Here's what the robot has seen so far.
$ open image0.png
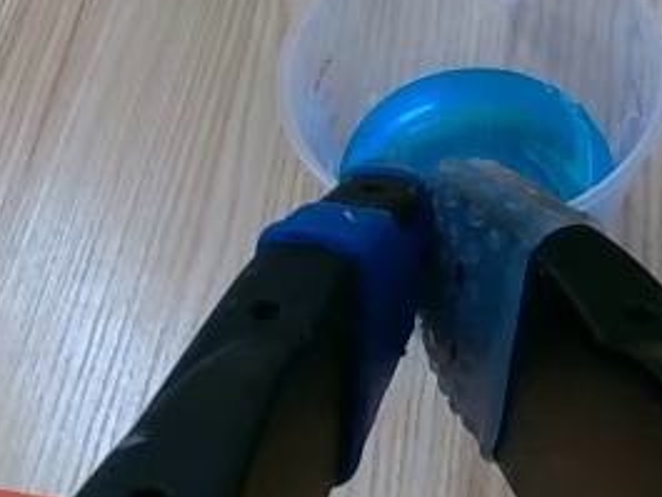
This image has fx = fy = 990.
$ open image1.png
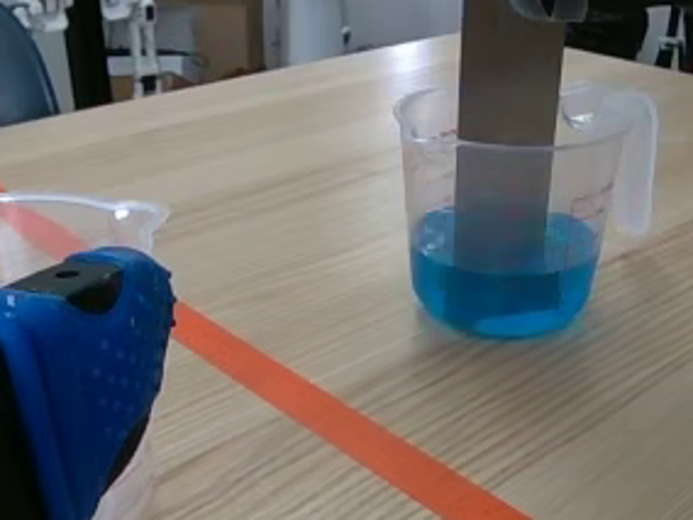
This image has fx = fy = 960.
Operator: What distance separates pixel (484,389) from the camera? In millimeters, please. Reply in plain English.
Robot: About 357 mm from the camera.
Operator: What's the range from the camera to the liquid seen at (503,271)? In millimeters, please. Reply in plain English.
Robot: About 367 mm.
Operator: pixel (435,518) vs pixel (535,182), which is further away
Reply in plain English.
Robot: Looks like pixel (535,182).
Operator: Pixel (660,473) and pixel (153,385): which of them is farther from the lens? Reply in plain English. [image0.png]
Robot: Looks like pixel (153,385).
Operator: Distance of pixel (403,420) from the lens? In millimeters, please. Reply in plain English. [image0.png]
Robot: It's about 283 mm away.
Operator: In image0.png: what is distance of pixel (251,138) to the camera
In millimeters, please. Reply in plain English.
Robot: It's 339 mm away.
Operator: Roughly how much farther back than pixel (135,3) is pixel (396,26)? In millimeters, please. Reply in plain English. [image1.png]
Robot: Around 667 mm, I think.
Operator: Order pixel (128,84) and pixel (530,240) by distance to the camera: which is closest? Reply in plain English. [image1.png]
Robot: Should be pixel (530,240).
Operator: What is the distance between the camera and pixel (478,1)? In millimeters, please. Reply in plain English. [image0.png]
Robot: 270 mm, roughly.
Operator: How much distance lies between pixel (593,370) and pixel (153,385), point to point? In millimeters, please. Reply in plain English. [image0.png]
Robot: Approximately 235 mm.
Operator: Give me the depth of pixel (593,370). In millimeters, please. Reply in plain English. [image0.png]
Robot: The camera is 80 mm from pixel (593,370).
